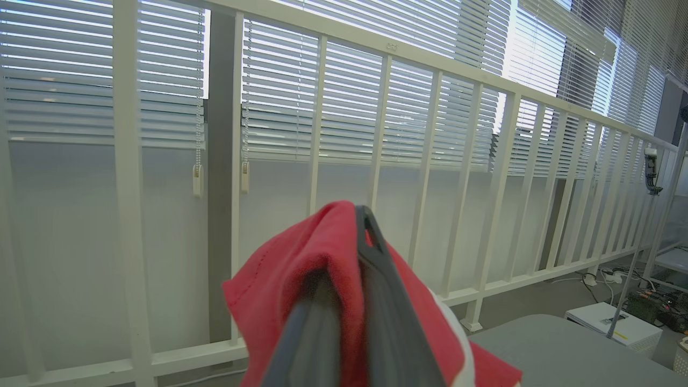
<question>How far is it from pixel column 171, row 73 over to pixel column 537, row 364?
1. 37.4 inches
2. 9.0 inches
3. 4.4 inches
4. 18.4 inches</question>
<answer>1.</answer>
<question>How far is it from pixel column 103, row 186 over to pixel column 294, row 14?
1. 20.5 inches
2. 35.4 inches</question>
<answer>1.</answer>
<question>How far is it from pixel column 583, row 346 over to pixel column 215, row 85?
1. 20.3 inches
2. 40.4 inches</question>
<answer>2.</answer>
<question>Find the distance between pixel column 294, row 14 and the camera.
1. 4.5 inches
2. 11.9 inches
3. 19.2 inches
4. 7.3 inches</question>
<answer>3.</answer>
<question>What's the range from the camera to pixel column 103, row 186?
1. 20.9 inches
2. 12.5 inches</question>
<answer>1.</answer>
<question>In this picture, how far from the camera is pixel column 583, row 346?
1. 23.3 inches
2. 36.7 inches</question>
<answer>1.</answer>
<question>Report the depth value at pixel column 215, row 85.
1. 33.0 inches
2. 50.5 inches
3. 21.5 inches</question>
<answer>3.</answer>
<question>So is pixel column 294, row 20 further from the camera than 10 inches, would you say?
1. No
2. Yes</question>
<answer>2.</answer>
